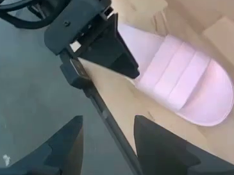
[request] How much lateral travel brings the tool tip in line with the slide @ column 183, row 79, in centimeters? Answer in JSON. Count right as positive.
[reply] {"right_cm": 11.5}
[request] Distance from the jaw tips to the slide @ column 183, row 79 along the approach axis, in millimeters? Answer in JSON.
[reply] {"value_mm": 176}
